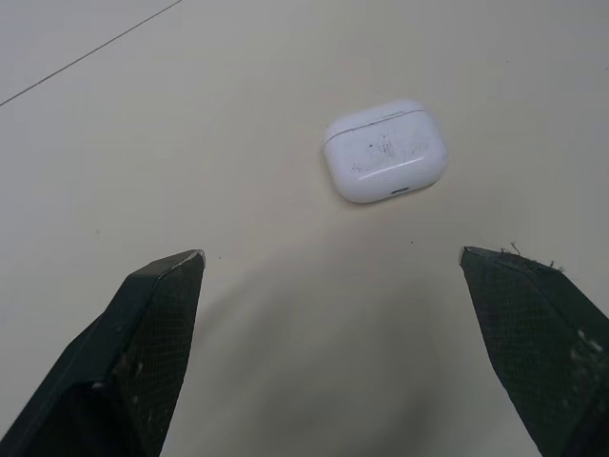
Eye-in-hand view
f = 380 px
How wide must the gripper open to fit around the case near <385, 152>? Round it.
Approximately 5 centimetres
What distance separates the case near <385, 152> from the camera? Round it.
Approximately 15 centimetres
